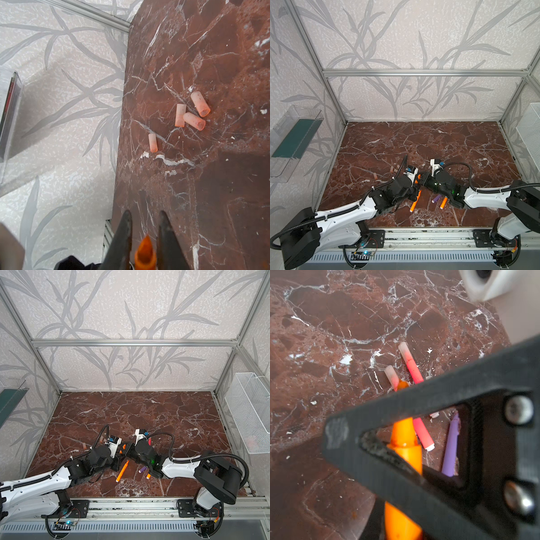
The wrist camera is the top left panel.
<question>Where does the orange pen at (145, 254) sit laterally compared with the fingertips?</question>
<answer>right 0.002 m</answer>
<question>I want to know how far the orange pen at (145, 254) is from the camera.</question>
<answer>0.064 m</answer>
